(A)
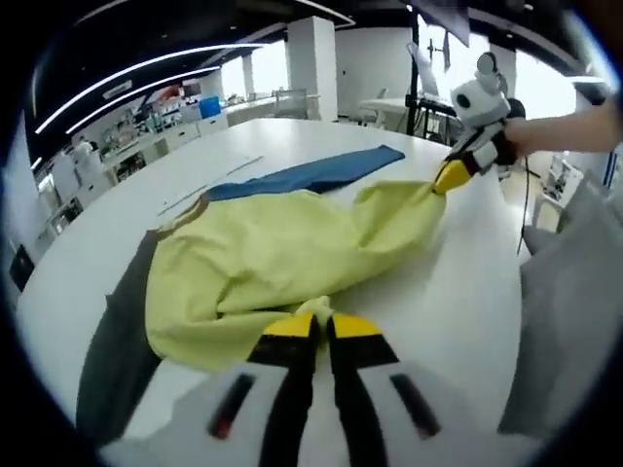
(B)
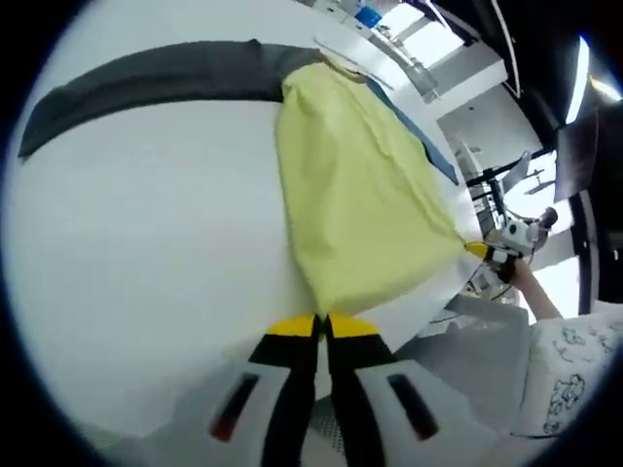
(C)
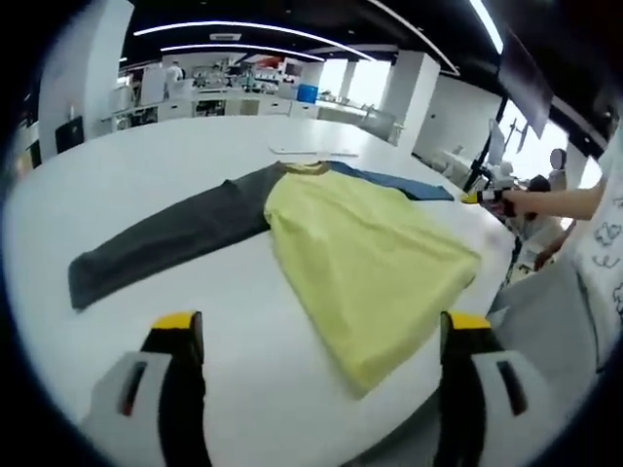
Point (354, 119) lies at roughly 2986 millimetres from the camera.
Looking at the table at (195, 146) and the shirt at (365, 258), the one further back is the table.
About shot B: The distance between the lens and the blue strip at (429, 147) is 471 millimetres.
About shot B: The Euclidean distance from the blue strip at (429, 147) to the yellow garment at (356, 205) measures 430 millimetres.
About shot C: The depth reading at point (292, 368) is 143 millimetres.
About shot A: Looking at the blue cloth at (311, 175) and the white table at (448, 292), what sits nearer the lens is the white table.
